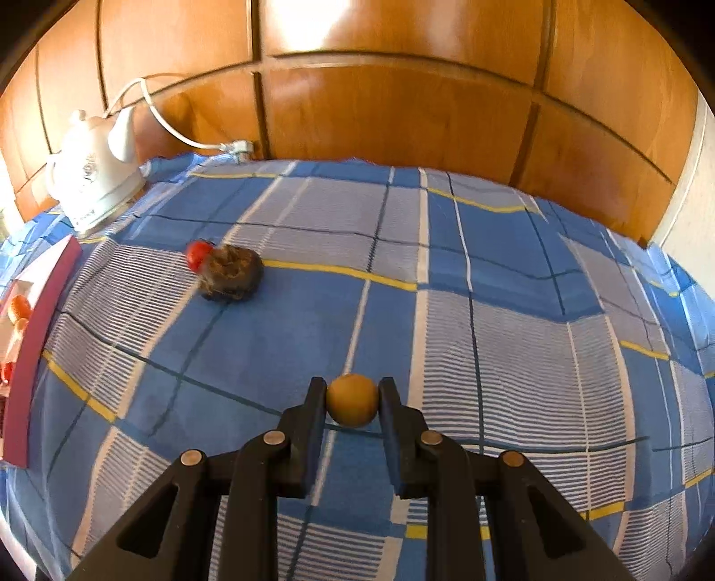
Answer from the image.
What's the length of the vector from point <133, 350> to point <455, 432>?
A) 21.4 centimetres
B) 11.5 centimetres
A

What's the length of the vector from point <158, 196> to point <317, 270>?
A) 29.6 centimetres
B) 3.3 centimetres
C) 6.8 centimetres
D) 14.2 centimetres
A

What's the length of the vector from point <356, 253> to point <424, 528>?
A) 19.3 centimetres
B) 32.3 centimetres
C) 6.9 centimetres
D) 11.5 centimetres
A

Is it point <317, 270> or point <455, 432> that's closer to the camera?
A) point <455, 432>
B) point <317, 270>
A

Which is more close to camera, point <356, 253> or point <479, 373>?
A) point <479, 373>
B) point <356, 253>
A

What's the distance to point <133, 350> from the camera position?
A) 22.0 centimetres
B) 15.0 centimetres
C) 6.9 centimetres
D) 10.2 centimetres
B

